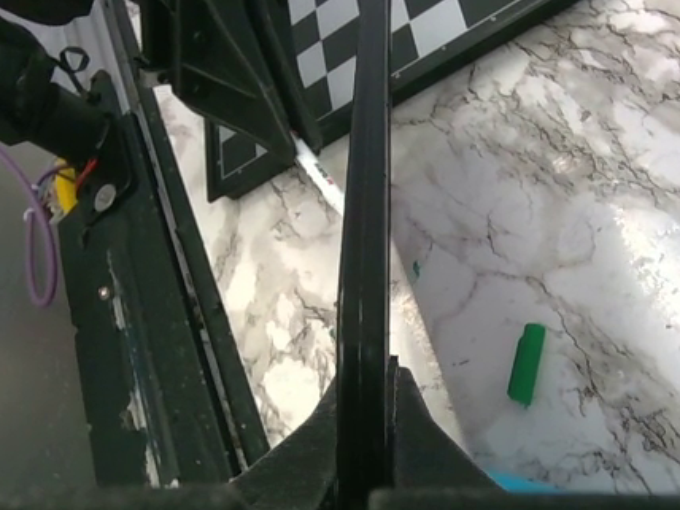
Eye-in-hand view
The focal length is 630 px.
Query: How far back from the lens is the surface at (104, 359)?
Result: ~21.1 in
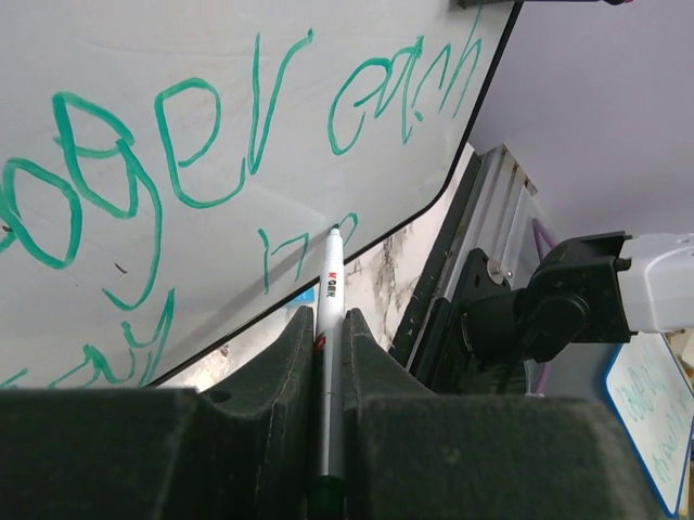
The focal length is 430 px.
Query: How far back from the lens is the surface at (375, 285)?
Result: ~13.7 in
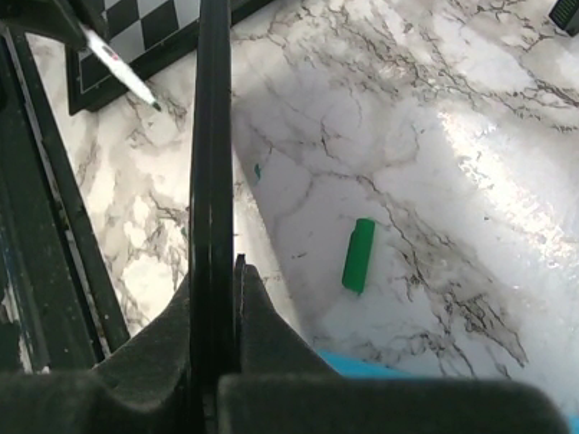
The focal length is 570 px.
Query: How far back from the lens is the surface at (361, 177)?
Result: ~13.5 in
